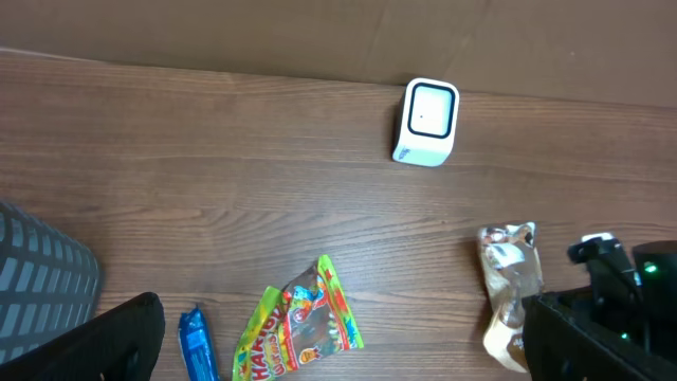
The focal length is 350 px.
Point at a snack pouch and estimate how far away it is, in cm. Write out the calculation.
Location: (302, 327)
Edges: (241, 338), (345, 300)
Apparent size = √((345 − 241)² + (338 − 300)²) = 111 px
True size ≈ 14.9 cm
Depth = focal length × true size ÷ apparent size = 350 × 14.9 ÷ 111 = 47.0 cm
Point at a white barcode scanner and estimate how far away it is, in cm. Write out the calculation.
Location: (431, 100)
Edges: (419, 164), (432, 79)
Apparent size = √((432 − 419)² + (164 − 79)²) = 86 px
True size ≈ 13.8 cm
Depth = focal length × true size ÷ apparent size = 350 × 13.8 ÷ 86 = 56.2 cm
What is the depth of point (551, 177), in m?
0.635
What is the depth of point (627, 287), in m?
0.360
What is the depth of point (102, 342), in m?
0.069
